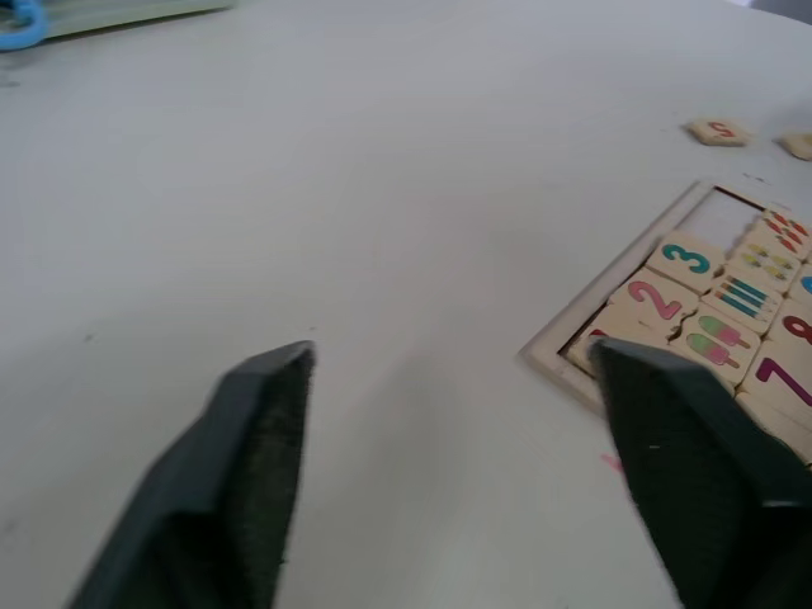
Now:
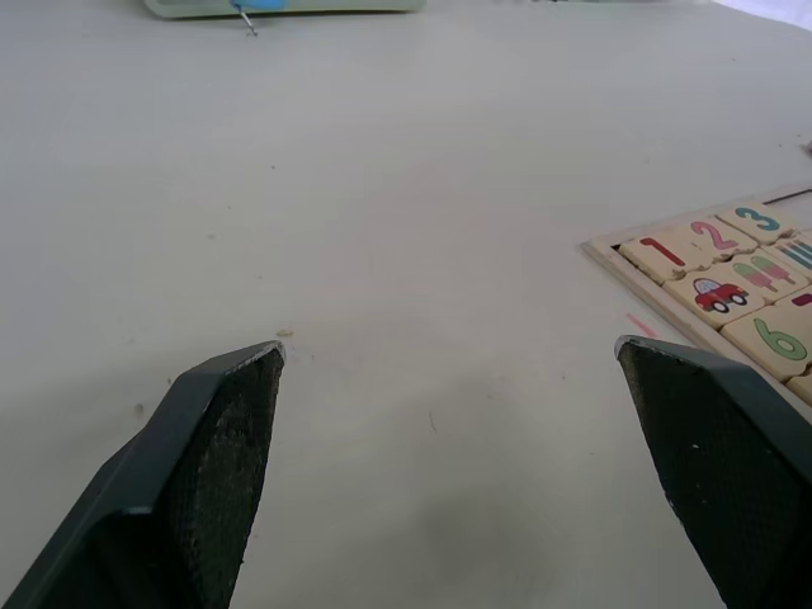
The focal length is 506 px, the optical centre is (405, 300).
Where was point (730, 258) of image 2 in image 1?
[680, 329]
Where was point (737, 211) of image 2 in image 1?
[664, 251]
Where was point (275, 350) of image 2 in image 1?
on the gripper
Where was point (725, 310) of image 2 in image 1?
hidden
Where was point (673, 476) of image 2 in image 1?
on the gripper
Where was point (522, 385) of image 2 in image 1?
out of view
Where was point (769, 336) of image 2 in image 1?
hidden
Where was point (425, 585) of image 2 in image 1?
out of view
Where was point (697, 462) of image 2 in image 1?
on the gripper
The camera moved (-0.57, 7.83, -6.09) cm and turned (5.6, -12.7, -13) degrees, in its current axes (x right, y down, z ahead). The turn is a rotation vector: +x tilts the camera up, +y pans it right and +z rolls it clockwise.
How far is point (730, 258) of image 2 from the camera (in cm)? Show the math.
Match in image 1: (680, 329)
Lens distortion: small
Without the rotation = (680, 329) rotated by (-5.6, 12.7, 13) degrees = (831, 475)
Parallax in y = 475 - 258 = 217 px
Pixels from centre = 475 - 300 = 175 px
Depth = (focal length * move down - pixels from centre * move ahead) / parallax = (506 * 7.83 - 175 * (-6.09)) / 217 = (3961.98 - (-1065.75)) / 217 = 5027.73 / 217 = 23.2 cm
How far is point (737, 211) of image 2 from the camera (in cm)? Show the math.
Match in image 1: (664, 251)
Lens distortion: small
Without the rotation = (664, 251) rotated by (-5.6, 12.7, 13) degrees = (826, 380)
Parallax in y = 380 - 211 = 169 px
Pixels from centre = 380 - 300 = 80 px
Depth = (focal length * move down - pixels from centre * move ahead) / parallax = (506 * 7.83 - 80 * (-6.09)) / 169 = (3961.98 - (-487.2)) / 169 = 4449.18 / 169 = 26.3 cm
